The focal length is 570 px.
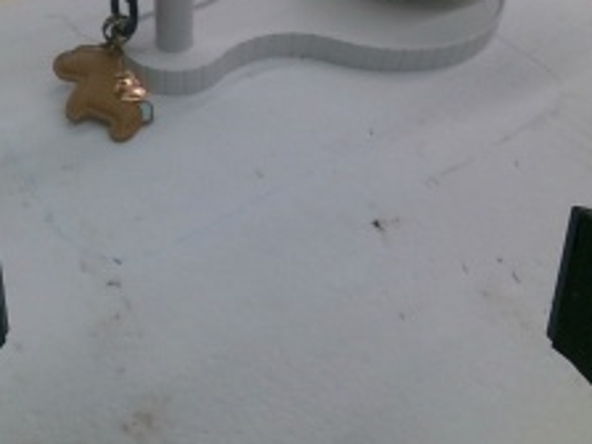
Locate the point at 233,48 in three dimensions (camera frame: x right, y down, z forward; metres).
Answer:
(-0.033, -0.091, 0.297)

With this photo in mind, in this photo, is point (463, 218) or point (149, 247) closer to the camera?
point (149, 247)

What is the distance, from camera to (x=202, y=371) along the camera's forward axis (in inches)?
7.85

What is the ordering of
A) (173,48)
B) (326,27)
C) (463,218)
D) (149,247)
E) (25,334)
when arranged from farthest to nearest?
(326,27)
(173,48)
(463,218)
(149,247)
(25,334)

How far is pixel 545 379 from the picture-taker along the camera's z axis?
222 millimetres

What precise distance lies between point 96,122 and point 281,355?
0.471 ft

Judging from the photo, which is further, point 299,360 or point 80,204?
point 80,204

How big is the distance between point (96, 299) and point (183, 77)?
12.6 cm

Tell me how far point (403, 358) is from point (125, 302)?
0.340 feet

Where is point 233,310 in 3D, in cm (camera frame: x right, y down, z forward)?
(-2.4, 3.3, 21.6)

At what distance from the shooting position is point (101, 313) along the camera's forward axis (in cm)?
20.5

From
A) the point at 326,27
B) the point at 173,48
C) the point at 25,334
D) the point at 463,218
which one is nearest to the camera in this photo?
the point at 25,334

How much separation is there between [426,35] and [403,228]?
133 millimetres

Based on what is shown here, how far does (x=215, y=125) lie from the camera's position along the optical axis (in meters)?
0.28

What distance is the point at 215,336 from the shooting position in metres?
0.21

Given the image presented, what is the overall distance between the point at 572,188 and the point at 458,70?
0.303 feet

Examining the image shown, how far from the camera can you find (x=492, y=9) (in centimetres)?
35.6

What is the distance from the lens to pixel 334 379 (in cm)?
20.6

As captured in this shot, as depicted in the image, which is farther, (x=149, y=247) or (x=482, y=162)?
(x=482, y=162)

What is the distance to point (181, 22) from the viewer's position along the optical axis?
277mm

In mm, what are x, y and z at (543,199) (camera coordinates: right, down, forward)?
(112, -11, 279)

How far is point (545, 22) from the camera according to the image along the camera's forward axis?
0.38 metres

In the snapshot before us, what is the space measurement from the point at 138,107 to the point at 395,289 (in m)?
0.14
